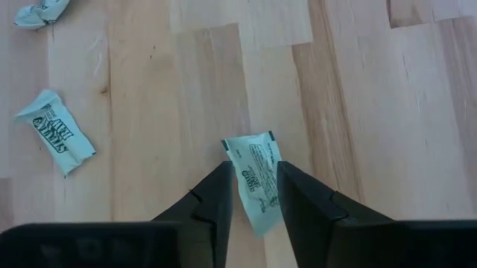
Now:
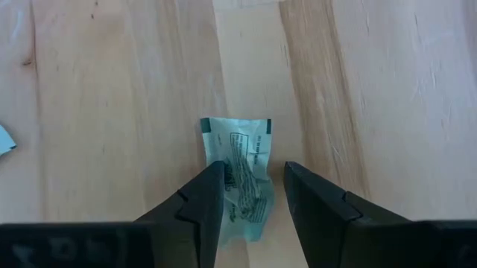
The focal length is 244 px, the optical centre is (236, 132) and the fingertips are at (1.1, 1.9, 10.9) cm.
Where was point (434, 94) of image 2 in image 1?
[418, 118]
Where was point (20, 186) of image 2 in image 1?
[97, 182]
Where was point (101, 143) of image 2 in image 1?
[155, 153]
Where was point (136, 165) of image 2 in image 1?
[180, 169]
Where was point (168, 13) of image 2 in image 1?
[207, 55]
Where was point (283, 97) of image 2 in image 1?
[294, 120]
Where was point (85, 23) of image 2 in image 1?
[145, 62]
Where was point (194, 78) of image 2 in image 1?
[226, 104]
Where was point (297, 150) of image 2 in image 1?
[305, 161]
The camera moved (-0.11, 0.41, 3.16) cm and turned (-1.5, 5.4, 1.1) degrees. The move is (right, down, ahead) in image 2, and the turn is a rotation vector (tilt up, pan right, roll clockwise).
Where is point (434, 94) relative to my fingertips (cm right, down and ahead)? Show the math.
Match in image 1: (418, 118)
Lens distortion: small
Without the rotation = (418, 118) rotated by (1.5, -5.4, -1.1) degrees = (384, 110)
Disparity in x = 384 − 434 = -50 px
Pixels from centre = 384 − 236 = 148 px
Depth = (focal length × move right − pixels from centre × move ahead) / disparity = (244 × (-0.11) − 148 × 3.16) / (-50) = (-26.84 − 467.68) / (-50) = -494.52 / (-50) = 9.9 cm
Right of the camera ≈ 8.2 cm
Down from the camera ≈ -1.6 cm
Offset = (right, down, depth) − fingertips = (8.2, -1.6, 9.9) − (1.1, 1.9, 10.9) = (7.1, -3.5, -1.0) cm
Would closing now pinch that exact spot? no
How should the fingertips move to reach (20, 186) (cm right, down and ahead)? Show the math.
Match in image 1: (97, 182)
Lens distortion: small
Without the rotation = (97, 182) rotated by (1.5, -5.4, -1.1) degrees = (67, 181)
Disparity in x = 67 − 20 = 47 px
Pixels from centre = 67 − 236 = -169 px
Depth = (focal length × move right − pixels from centre × move ahead) / disparity = (244 × (-0.11) − (-169) × 3.16) / 47 = (-26.84 − (-534.04)) / 47 = 507.2 / 47 = 10.8 cm
Right of the camera = (x − centre x) × depth / focal length = (20 − 236) × 10.8 / 244 = -9.6 cm
Down from the camera = (y − centre y) × depth / focal length = (186 − 132) × 10.8 / 244 = 2.4 cm
Offset = (right, down, depth) − fingertips = (-9.6, 2.4, 10.8) − (1.1, 1.9, 10.9) = (-10.7, 0.5, -0.1) cm
Would closing now pinch that exact spot? no
